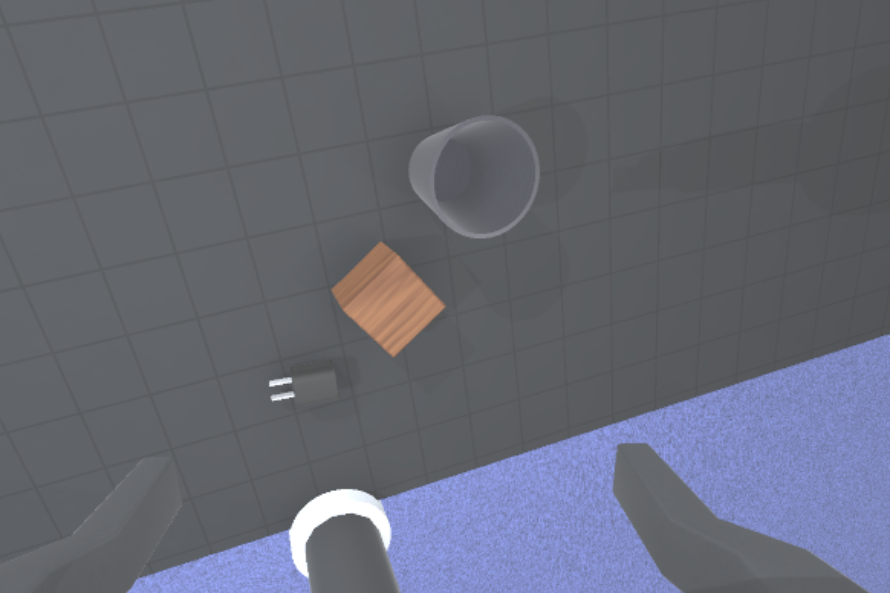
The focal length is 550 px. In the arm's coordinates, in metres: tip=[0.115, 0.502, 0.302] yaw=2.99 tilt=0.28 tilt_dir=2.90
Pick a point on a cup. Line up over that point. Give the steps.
Cup: at (477, 174)
Going straight down, the gripper lands at: (283, 231)
Gap right in the image ~ 0.148 m
Gap up in the image ~ 0.033 m
Image right, in the arm's axes = (cos(yaw), sin(yaw)) = (cos(2.99), sin(2.99)) = (-0.989, 0.151)
Image up, in the arm's axes = (-sin(yaw), cos(yaw)) = (-0.151, -0.989)
Move = gap right * image right + gap up * image up = 0.148 * (-0.989, 0.151) + 0.033 * (-0.151, -0.989) = (-0.151, -0.010) m
Target = tip + move = (0.115, 0.502) + (-0.151, -0.010) = (-0.036, 0.492) m
Distance to move = sqrt((-0.151)**2 + (-0.010)**2) = 0.151 m
Already lined up (within 0.02 m)? 0.151 >= 0.02, so no
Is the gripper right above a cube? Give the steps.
Cube: at (387, 298)
Going straight down, the gripper lands at: (283, 231)
Gap right in the image ~ 0.063 m
Gap up in the image ~ -0.044 m
Image right, in the arm's axes = (cos(yaw), sin(yaw)) = (cos(2.99), sin(2.99)) = (-0.989, 0.151)
Image up, in the arm's axes = (-sin(yaw), cos(yaw)) = (-0.151, -0.989)
Move = gap right * image right + gap up * image up = 0.063 * (-0.989, 0.151) + (-0.044) * (-0.151, -0.989) = (-0.056, 0.053) m
Target = tip + move = (0.115, 0.502) + (-0.056, 0.053) = (0.059, 0.555) m
Distance to move = sqrt((-0.056)**2 + 0.053**2) = 0.077 m
Lined up (within 0.02 m)? 0.077 >= 0.02, so no
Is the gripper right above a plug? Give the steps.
Plug: at (311, 384)
Going straight down, the gripper lands at: (283, 231)
Gap right in the image ~ 0.006 m
Gap up in the image ~ -0.113 m
Image right, in the arm's axes = (cos(yaw), sin(yaw)) = (cos(2.99), sin(2.99)) = (-0.989, 0.151)
Image up, in the arm's axes = (-sin(yaw), cos(yaw)) = (-0.151, -0.989)
Move = gap right * image right + gap up * image up = 0.006 * (-0.989, 0.151) + (-0.113) * (-0.151, -0.989) = (0.011, 0.113) m
Target = tip + move = (0.115, 0.502) + (0.011, 0.113) = (0.126, 0.615) m
Distance to move = sqrt(0.011**2 + 0.113**2) = 0.114 m
Lined up (within 0.02 m)? 0.114 >= 0.02, so no
